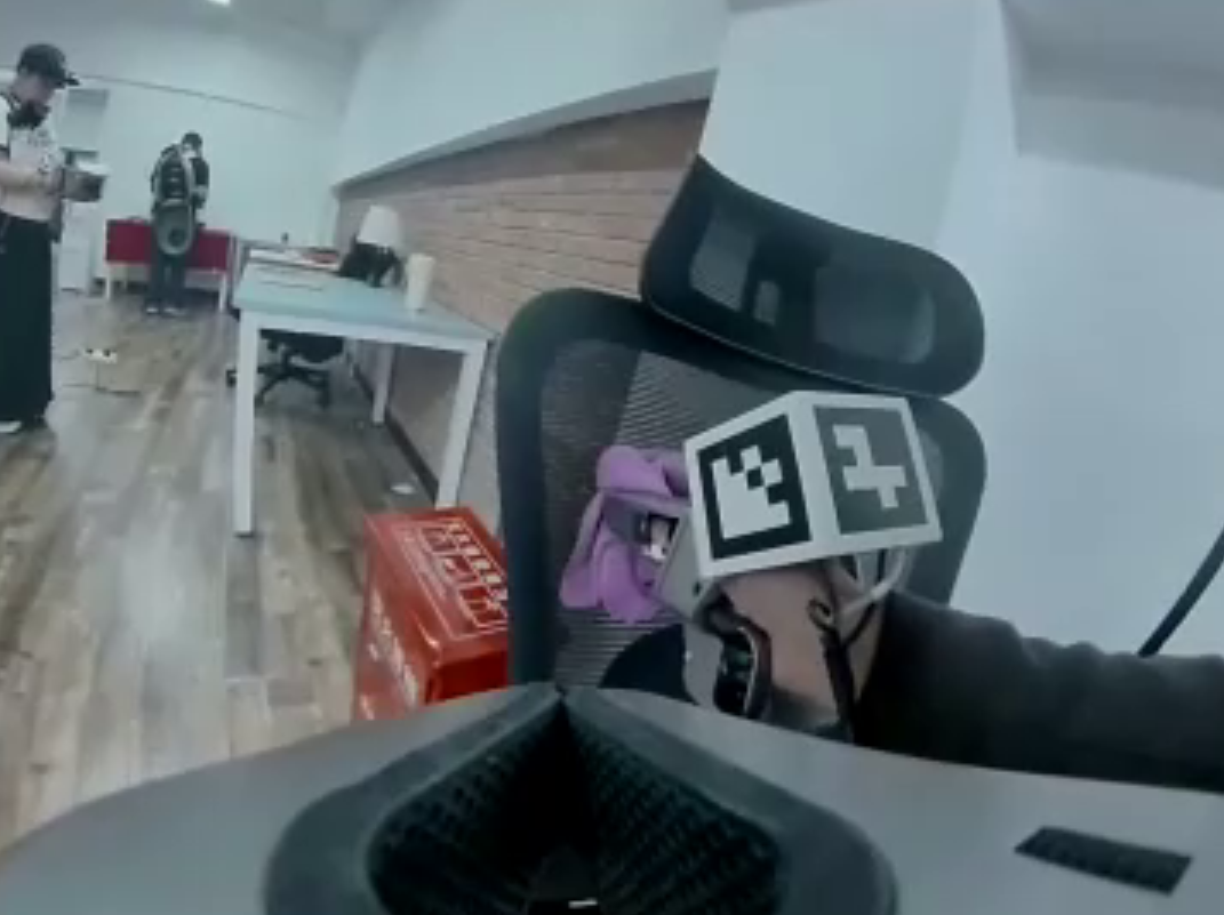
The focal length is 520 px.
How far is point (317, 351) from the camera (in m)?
2.799
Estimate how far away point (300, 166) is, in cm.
427.6
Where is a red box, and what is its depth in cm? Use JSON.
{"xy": [437, 584], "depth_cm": 73.5}
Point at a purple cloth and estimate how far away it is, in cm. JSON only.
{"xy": [612, 577], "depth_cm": 34.7}
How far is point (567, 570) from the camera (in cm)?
37.7
